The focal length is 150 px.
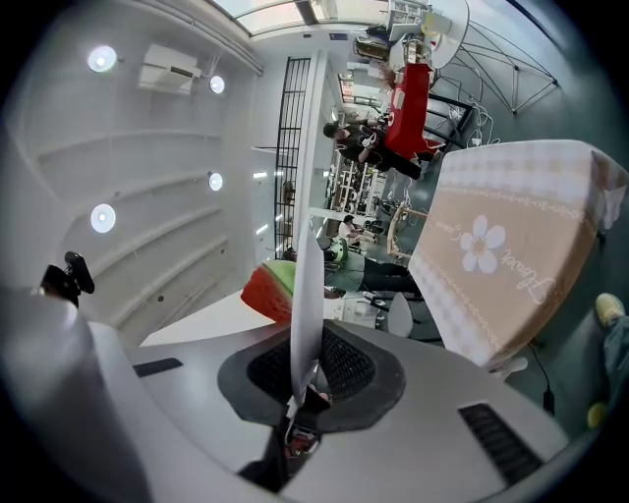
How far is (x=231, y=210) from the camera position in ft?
19.117

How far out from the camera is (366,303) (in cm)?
250.4

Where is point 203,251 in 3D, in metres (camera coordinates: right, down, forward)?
(-4.481, 0.153, 5.108)

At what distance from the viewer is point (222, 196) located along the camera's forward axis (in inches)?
213.66

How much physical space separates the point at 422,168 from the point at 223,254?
7322 millimetres

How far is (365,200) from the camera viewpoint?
497.5 centimetres

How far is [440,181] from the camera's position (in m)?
0.538

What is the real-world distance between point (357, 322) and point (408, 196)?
2258 mm

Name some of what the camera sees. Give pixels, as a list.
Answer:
- plate (307,316)
- table (511,246)
- watermelon (267,293)

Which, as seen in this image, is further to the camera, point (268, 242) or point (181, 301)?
point (268, 242)

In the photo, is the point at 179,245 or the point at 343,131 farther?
the point at 179,245

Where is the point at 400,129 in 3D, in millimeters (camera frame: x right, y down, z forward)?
(693, -987, 944)

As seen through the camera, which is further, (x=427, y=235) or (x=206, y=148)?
(x=206, y=148)

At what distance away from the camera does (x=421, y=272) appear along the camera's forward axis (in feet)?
2.045

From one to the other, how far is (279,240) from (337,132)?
5.264 m

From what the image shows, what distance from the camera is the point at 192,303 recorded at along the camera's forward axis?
4891 mm

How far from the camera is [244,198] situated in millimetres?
5723

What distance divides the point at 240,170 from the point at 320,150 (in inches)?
125.93
